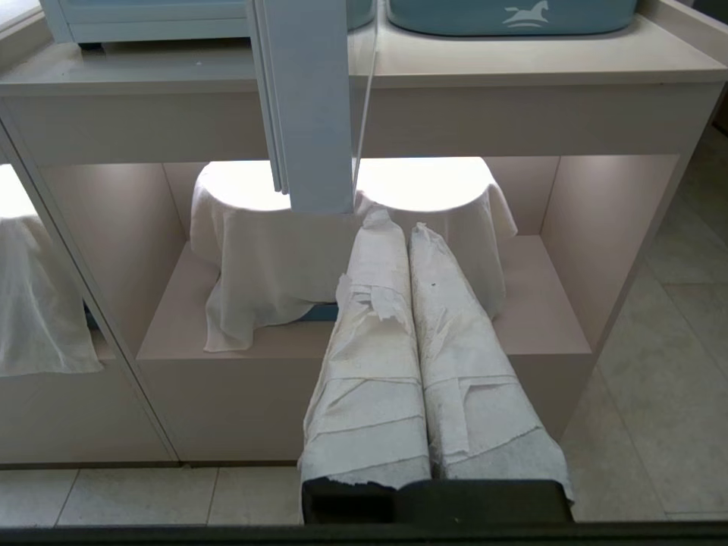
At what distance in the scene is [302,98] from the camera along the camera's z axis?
25.2 centimetres

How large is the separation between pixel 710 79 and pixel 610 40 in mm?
132

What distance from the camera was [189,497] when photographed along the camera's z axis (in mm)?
1096

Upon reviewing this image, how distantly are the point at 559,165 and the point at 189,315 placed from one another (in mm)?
806

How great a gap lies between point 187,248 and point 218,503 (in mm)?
575

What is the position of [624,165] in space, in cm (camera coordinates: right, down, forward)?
(40.3, -16.6, 75.8)

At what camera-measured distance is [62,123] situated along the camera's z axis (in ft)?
1.889

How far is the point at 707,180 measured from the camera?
1.978 m

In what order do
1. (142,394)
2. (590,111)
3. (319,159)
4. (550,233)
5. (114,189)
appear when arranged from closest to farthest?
(319,159) < (590,111) < (114,189) < (142,394) < (550,233)

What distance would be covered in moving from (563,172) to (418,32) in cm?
49.5

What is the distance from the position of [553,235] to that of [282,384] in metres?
0.643

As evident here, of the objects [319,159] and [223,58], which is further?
[223,58]

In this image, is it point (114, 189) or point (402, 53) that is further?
point (114, 189)

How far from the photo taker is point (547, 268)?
1047mm

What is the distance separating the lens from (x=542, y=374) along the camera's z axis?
0.921 meters

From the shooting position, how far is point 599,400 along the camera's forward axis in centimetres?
127.6

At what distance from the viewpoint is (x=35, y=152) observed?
1.990 feet

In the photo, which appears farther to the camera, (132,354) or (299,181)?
(132,354)

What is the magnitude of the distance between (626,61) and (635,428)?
39.23 inches

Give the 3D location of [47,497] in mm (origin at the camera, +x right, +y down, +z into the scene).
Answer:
(-716, 509, 1100)

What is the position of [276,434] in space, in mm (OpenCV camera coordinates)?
(-187, 345, 1047)

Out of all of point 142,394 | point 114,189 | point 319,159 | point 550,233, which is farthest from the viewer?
point 550,233

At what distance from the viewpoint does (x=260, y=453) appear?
1.097 metres
